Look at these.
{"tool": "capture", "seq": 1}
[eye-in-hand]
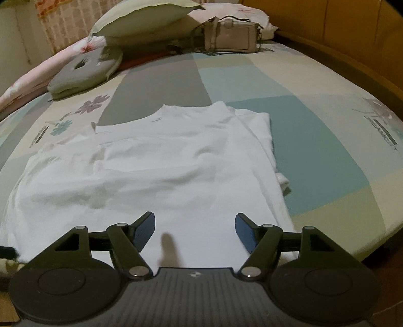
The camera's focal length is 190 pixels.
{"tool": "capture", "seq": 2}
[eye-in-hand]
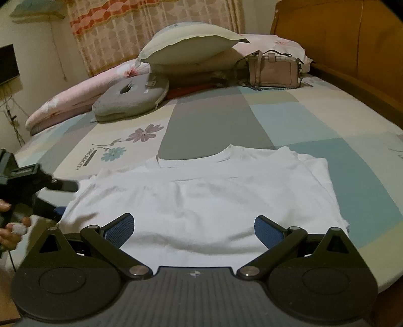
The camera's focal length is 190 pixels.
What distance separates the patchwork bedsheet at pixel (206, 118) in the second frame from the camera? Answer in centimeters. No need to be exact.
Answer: 50
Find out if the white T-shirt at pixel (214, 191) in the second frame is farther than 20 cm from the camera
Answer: Yes
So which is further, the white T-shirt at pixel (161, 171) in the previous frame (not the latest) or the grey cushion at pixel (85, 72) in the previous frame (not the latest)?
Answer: grey cushion
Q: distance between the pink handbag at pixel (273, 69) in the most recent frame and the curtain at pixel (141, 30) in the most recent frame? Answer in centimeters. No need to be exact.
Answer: 211
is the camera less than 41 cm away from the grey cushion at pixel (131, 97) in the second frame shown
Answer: No
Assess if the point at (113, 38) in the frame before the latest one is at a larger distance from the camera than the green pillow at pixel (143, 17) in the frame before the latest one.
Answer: Yes
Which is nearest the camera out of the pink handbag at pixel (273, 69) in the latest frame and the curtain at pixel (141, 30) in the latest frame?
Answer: pink handbag
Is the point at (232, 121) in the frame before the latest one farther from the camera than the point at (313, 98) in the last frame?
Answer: No
